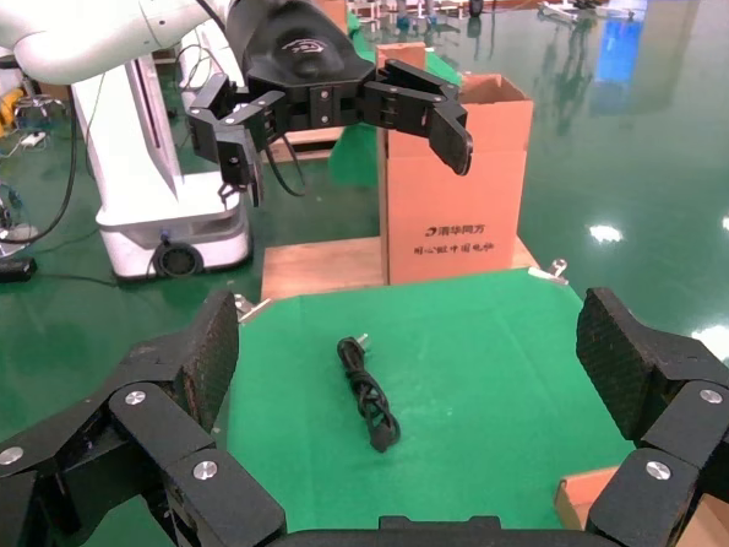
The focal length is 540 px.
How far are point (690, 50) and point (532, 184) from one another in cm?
291.8

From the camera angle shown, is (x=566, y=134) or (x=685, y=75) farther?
(x=685, y=75)

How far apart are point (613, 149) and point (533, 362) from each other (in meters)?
2.369

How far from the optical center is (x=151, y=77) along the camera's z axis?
6.612 ft

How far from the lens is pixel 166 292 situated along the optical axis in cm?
222.4

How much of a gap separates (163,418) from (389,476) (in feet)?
1.953

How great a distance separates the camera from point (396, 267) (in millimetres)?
1650

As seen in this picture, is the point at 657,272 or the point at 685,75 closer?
the point at 657,272

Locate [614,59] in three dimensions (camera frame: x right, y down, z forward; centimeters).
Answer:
(196.8, -168.3, 415.2)

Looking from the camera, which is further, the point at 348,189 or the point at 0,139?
the point at 0,139

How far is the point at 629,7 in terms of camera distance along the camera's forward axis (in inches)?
193.51

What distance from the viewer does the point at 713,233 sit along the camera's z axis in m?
2.053

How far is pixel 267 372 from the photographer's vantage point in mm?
801

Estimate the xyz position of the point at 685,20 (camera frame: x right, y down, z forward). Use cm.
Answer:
(297.8, -234.7, 486.5)

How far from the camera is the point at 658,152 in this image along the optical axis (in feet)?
8.864

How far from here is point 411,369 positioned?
0.795 metres

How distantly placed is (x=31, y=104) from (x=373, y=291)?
4.634m
